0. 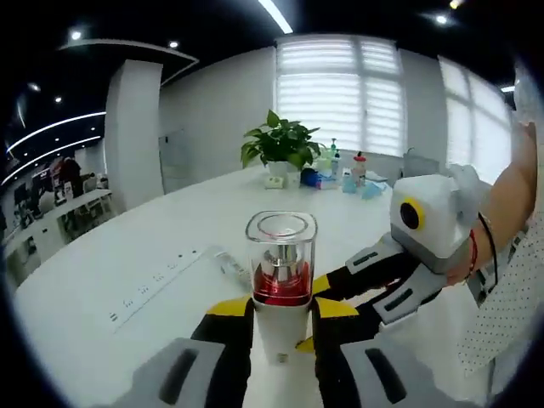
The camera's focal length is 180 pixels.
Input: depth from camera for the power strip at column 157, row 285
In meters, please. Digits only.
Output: 0.25
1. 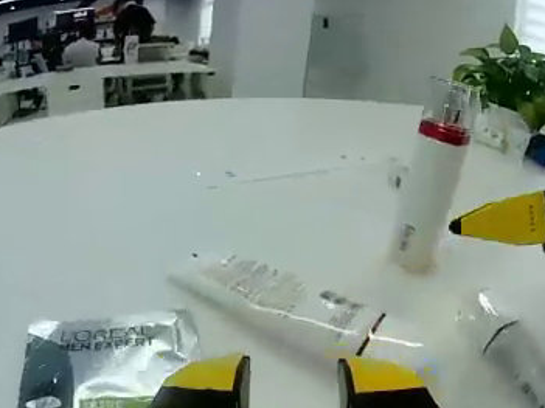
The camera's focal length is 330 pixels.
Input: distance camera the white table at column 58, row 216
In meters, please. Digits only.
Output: 0.30
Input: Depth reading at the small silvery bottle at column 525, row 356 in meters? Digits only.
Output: 0.15
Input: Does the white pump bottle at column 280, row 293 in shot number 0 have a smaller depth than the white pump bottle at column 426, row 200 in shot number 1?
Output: yes
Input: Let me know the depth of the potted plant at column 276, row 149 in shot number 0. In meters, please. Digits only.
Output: 0.80
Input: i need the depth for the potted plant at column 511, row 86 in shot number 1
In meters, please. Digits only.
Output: 0.71
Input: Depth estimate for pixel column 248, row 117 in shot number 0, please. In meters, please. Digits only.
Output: 2.11
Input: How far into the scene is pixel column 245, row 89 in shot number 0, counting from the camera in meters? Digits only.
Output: 1.98
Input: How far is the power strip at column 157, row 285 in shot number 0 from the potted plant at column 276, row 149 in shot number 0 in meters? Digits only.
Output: 0.73
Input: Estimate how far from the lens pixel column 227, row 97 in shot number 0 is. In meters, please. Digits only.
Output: 2.07
